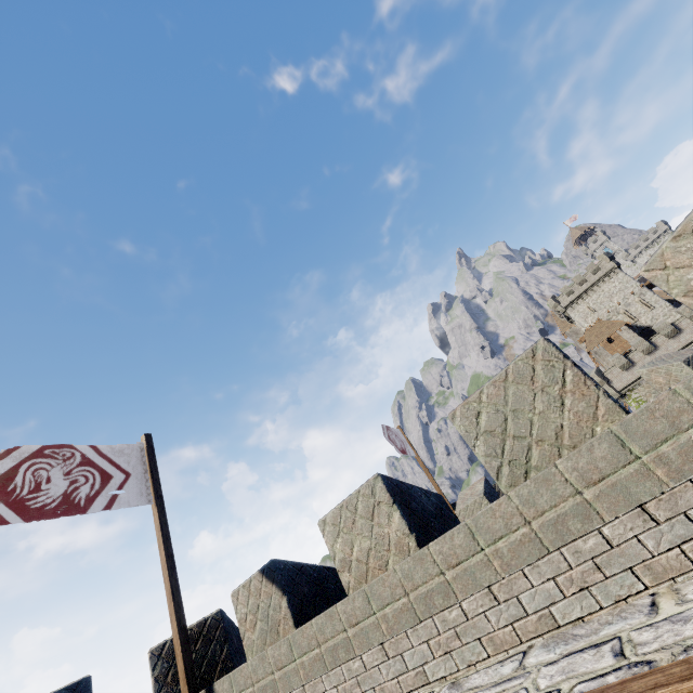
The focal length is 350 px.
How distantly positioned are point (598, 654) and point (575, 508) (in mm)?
969

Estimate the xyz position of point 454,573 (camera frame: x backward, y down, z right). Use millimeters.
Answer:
(-3439, 2252, 1069)

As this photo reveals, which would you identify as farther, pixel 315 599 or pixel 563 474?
pixel 315 599

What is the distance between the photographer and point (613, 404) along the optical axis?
3.08 m

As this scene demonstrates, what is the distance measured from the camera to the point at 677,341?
41.8m

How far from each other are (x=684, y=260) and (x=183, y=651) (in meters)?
8.44

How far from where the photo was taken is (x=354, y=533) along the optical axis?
4.56 meters

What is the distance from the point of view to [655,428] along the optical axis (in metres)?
2.68

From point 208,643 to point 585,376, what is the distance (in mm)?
7658

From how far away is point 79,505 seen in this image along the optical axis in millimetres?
6117

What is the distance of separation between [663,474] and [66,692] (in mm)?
8104

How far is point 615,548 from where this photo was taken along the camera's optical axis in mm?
2721

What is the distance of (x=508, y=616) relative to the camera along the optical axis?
3.10 m

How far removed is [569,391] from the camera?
330 cm

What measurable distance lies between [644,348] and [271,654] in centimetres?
5442

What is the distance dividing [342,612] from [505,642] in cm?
190

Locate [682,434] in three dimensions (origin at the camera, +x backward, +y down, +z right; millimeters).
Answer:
(-2580, 657, 2503)

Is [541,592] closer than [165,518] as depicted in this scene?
Yes

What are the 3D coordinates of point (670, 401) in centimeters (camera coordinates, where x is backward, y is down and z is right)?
(-265, 42, 248)

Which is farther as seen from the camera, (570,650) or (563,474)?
(563,474)

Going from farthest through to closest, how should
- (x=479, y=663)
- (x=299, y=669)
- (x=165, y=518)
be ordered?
(x=165, y=518) → (x=299, y=669) → (x=479, y=663)

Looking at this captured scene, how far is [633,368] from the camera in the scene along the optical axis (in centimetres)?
4400

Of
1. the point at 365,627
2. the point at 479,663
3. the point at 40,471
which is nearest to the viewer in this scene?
the point at 479,663
